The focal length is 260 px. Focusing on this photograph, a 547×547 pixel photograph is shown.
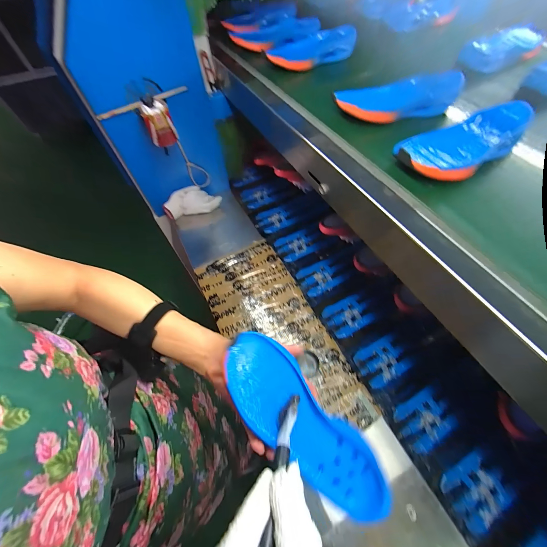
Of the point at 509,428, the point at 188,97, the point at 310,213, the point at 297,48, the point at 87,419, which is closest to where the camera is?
the point at 87,419

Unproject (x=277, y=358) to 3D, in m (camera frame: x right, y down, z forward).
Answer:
(0.006, 0.109, 0.326)

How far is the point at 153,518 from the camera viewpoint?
294mm

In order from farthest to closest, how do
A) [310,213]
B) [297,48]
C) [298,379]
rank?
[310,213] → [297,48] → [298,379]

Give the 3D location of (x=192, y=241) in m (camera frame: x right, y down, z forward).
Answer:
(-0.337, -0.131, 1.066)

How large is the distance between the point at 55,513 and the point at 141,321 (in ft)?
0.697

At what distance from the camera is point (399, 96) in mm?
458

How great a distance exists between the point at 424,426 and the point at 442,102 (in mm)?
641

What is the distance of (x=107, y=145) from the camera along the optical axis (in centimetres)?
71.4

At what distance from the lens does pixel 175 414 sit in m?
0.375

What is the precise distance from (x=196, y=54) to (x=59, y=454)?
831mm

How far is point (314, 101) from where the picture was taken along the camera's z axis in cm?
55.4

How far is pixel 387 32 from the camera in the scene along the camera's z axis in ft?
2.255

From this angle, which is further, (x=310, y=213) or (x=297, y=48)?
(x=310, y=213)

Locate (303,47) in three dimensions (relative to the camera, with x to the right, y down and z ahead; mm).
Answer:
(69, -526, 602)

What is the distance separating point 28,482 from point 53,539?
0.045m

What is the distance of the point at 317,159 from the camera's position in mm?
814

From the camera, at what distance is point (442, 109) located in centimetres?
45.3

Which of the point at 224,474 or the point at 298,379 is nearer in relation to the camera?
the point at 298,379

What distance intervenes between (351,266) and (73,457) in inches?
28.59

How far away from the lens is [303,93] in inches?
22.21

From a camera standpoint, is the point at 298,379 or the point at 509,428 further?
the point at 509,428

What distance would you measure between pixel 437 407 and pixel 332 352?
254 mm
